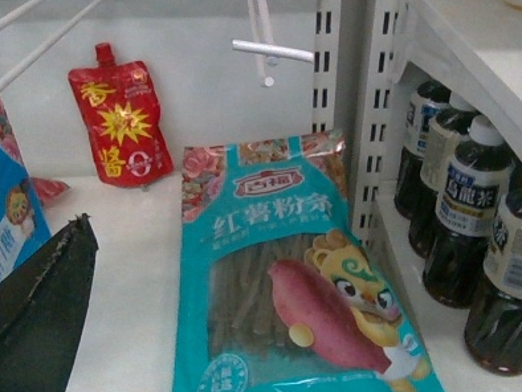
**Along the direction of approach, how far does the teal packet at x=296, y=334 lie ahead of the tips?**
0.196 metres

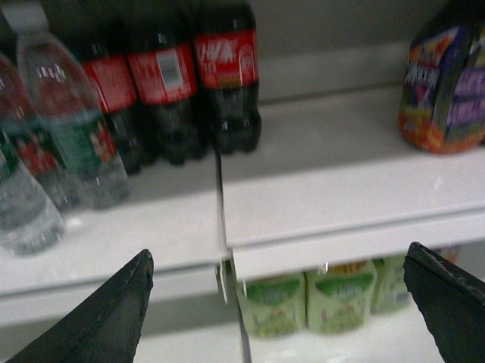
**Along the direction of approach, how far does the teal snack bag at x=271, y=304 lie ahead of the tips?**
0.214 metres

